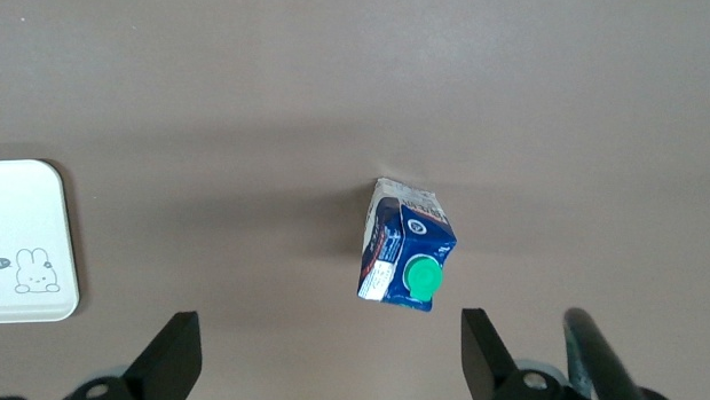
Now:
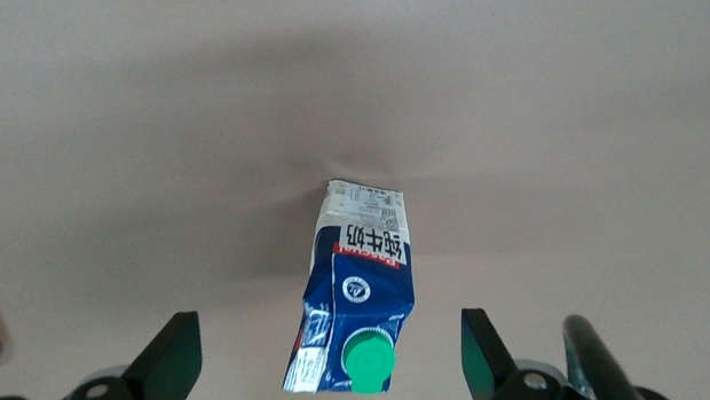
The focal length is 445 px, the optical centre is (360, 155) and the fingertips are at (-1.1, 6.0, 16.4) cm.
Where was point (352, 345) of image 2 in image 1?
[413, 263]
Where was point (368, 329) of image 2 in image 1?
[423, 255]
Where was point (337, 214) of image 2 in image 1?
[390, 193]
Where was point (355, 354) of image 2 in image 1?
[415, 269]
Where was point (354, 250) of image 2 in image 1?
[411, 208]
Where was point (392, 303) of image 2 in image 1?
[442, 238]
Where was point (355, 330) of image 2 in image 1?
[414, 254]
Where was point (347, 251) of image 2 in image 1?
[407, 207]
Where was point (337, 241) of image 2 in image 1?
[398, 202]
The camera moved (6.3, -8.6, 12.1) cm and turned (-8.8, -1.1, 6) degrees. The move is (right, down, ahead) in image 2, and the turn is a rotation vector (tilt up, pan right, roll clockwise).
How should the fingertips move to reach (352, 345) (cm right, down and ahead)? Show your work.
In image 1: (413, 263)
Lens distortion: small
Corrected for the turn = (413, 263) rotated by (8.8, 1.1, -6) degrees = (428, 187)
Disparity in y = 187 - 345 = -158 px
Pixels from centre = 187 - 155 = 32 px
Depth = (focal length * move down - pixels from centre * move ahead) / disparity = (445 * (-8.6) - 32 * 12.1) / (-158) = (-3827 - 387.2) / (-158) = -4214.2 / (-158) = 26.7 cm
Right of the camera = (x - centre x) * depth / focal length = (352 - 360) * 26.7 / 445 = -0.5 cm
Down from the camera = (y - centre y) * depth / focal length = (345 - 155) * 26.7 / 445 = 11.4 cm
From the fingertips = (right, down, depth) - fingertips = (-0.5, 11.4, 26.7) - (-1.1, 6.0, 16.4) = (0.6, 5.4, 10.3) cm
Would the fingertips close on that exact spot? no
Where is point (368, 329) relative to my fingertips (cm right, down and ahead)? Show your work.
In image 1: (423, 255)
Lens distortion: small
Corrected for the turn = (423, 255) rotated by (8.8, 1.1, -6) degrees = (437, 178)
Disparity in y = 178 - 329 = -151 px
Pixels from centre = 178 - 155 = 23 px
Depth = (focal length * move down - pixels from centre * move ahead) / disparity = (445 * (-8.6) - 23 * 12.1) / (-151) = (-3827 - 278.3) / (-151) = -4105.3 / (-151) = 27.2 cm
Right of the camera = (x - centre x) * depth / focal length = (368 - 360) * 27.2 / 445 = 0.5 cm
Down from the camera = (y - centre y) * depth / focal length = (329 - 155) * 27.2 / 445 = 10.6 cm
From the fingertips = (right, down, depth) - fingertips = (0.5, 10.6, 27.2) - (-1.1, 6.0, 16.4) = (1.6, 4.6, 10.8) cm
Would the fingertips close on that exact spot? no
